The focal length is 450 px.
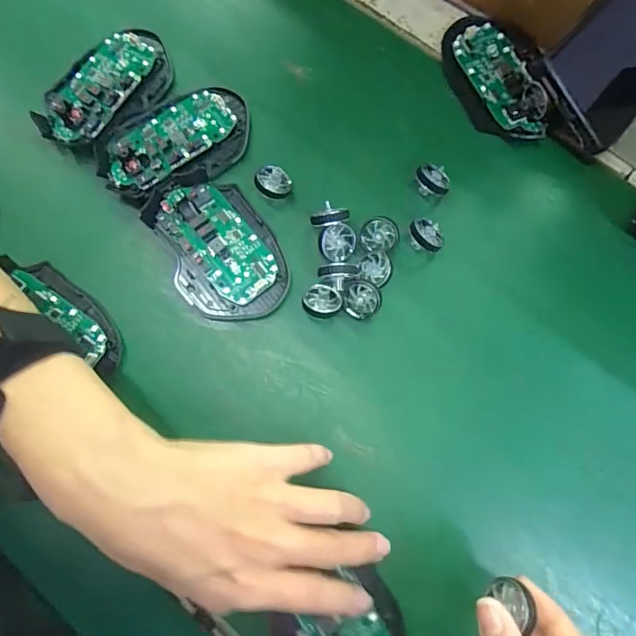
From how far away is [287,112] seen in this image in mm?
359

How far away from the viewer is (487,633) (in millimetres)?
203

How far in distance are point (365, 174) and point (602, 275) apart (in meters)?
0.182

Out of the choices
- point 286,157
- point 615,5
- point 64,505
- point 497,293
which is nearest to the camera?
point 64,505

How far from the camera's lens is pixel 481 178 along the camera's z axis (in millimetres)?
335

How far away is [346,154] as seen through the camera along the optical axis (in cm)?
34.4

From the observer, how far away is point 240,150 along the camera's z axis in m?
0.346

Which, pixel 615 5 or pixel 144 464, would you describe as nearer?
pixel 144 464

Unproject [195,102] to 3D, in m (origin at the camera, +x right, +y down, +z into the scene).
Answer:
(-0.095, -0.167, 0.350)

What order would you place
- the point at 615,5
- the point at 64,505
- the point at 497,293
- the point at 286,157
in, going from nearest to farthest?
the point at 64,505 → the point at 497,293 → the point at 286,157 → the point at 615,5

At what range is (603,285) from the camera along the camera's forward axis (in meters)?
0.313

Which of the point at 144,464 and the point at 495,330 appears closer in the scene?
the point at 144,464

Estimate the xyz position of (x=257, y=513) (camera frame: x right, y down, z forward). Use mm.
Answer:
(-29, 94, 216)

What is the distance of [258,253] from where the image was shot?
314 millimetres

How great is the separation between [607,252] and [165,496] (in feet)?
1.056

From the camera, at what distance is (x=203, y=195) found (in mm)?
320

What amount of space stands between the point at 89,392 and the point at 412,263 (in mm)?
217

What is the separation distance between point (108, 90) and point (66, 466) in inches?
11.67

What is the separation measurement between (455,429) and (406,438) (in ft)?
0.126

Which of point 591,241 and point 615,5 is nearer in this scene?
point 591,241

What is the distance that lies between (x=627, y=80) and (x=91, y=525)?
583 mm

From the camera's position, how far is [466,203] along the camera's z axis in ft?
1.087

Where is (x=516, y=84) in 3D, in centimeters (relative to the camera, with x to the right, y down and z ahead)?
(14.9, -17.5, 33.9)
